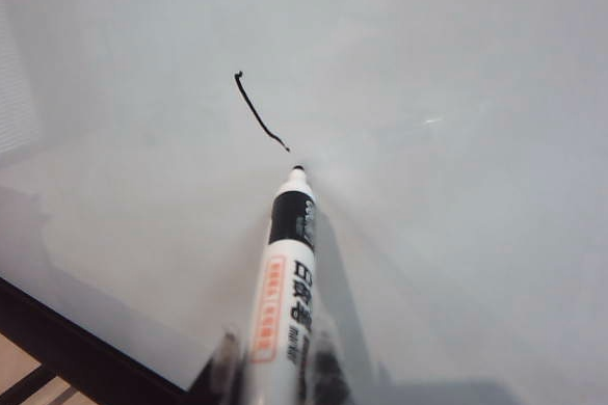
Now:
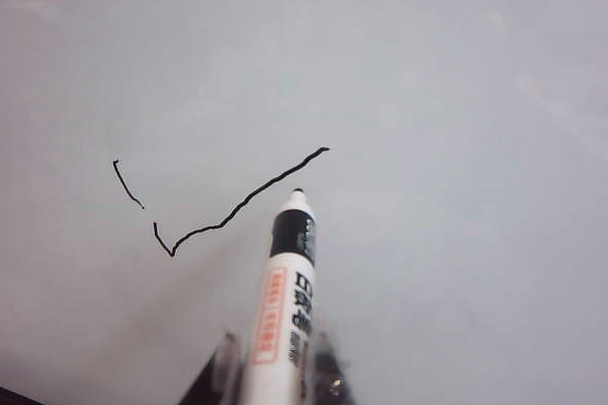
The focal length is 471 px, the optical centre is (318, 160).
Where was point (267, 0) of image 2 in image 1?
out of view
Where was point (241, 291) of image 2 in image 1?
[468, 290]
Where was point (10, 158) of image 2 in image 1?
[108, 89]
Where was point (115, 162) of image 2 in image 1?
[238, 76]
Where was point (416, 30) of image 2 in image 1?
out of view
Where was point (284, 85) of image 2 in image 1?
out of view
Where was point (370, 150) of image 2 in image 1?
out of view
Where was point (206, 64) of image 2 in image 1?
out of view
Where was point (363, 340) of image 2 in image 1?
out of view
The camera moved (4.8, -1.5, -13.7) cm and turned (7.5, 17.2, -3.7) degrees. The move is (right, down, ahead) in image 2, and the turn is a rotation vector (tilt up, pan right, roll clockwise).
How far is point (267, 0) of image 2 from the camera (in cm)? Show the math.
In image 1: out of view, so can't triangulate
Depth by eye: about 25.1 cm
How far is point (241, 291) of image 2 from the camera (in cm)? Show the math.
In image 1: (468, 290)
Lens distortion: small
Without the rotation = (468, 290) rotated by (-7.5, -17.2, 3.7) degrees = (315, 357)
Shift in x = 315 - 241 = 74 px
Pixels from centre = 315 - 318 = -3 px
Depth = (focal length * move right - pixels from centre * move ahead) / shift = (471 * 4.8 - (-3) * (-13.7)) / 74 = (2260.8 - 41.1) / 74 = 2219.7 / 74 = 30.0 cm
